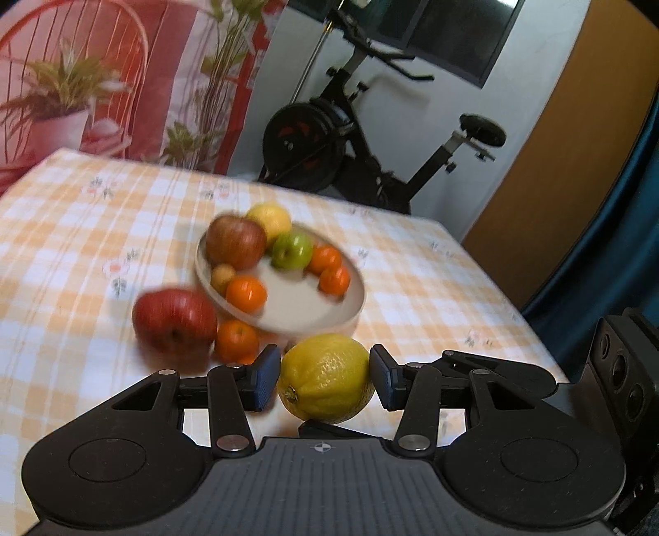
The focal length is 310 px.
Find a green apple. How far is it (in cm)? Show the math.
Pixel: (292, 250)
Edges: (272, 250), (312, 250)
Size in the image = 312 - 272 = 40 px
True size: about 4.6 cm
Depth = focal length * true size / size in the image = 310 * 4.6 / 40 = 35.6 cm
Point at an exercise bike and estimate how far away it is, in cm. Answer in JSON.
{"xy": [329, 139], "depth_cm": 129.6}
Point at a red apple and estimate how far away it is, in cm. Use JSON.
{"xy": [234, 243], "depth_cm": 29.2}
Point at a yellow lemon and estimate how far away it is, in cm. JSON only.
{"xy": [325, 377], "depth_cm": 14.1}
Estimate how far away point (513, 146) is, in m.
1.160
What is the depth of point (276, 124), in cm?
141.2
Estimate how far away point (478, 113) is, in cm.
118.3
